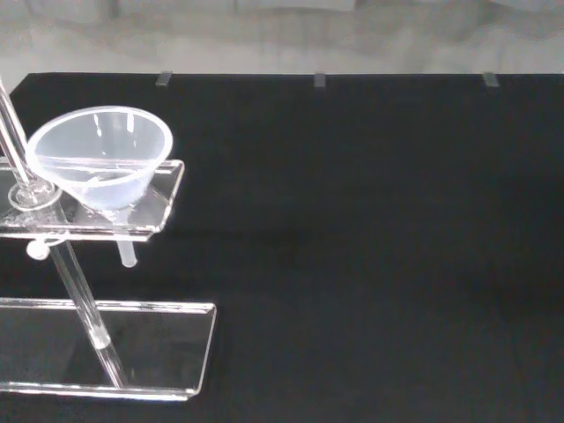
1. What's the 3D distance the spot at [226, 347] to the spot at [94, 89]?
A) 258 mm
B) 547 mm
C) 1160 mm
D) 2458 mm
B)
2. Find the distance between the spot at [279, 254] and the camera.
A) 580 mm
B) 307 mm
A)
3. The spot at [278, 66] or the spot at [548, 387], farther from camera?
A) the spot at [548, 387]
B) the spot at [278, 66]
B)
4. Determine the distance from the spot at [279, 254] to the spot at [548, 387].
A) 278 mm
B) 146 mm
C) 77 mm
A)
